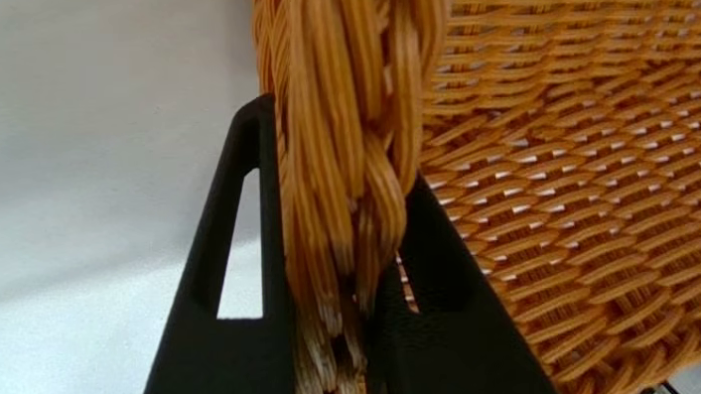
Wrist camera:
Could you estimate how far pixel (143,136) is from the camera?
17.6 cm
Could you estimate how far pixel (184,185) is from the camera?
19.5 cm
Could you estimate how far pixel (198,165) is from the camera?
19.3 cm
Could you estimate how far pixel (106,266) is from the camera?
20.3 cm
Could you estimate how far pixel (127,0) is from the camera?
14.7 cm
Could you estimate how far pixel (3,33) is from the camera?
13.7 cm
